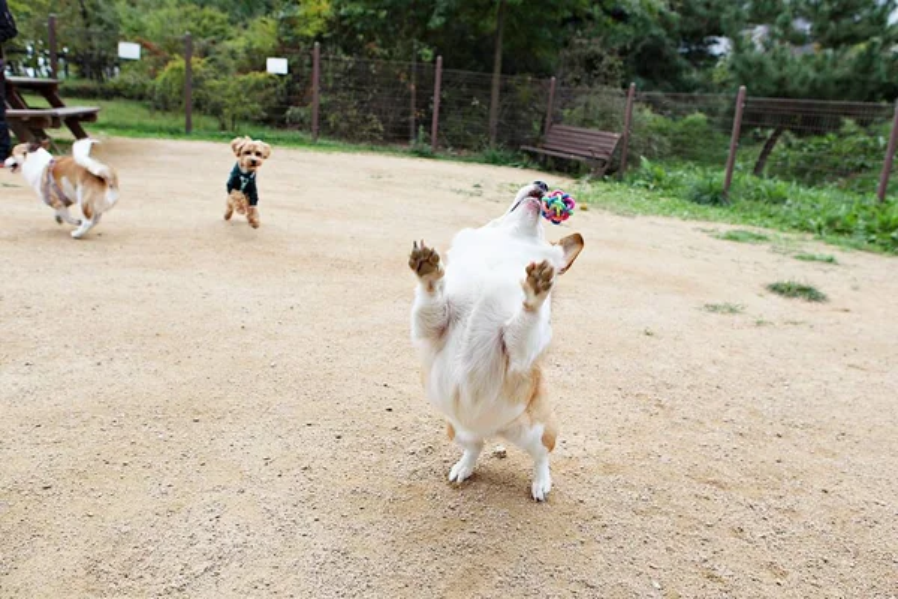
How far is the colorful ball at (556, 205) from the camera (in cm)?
225.4
